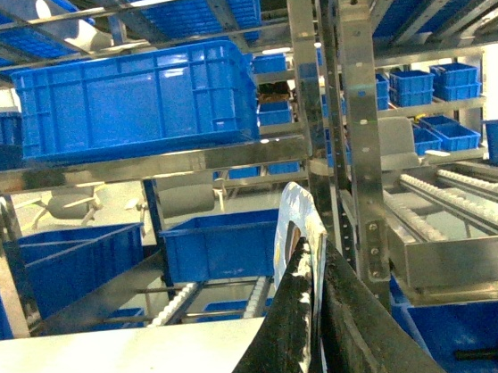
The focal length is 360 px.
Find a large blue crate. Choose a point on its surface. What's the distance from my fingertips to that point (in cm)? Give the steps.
Where the fingertips would meet: at (313, 249), depth ~ 10.0 cm
Large blue crate: at (185, 96), depth ~ 62.0 cm
Ahead = object depth - fingertip depth = 62.0 - 10.0 = 52.0 cm
Right of the fingertips ~ -17.5 cm
Down from the fingertips ~ -14.6 cm
Straight-line distance = sqrt(ahead**2 + right**2 + down**2) = sqrt(52.0**2 + (-17.5)**2 + (-14.6)**2) = 56.8 cm
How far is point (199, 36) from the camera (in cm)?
105.9
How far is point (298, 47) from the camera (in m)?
0.59
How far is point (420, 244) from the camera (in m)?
0.54
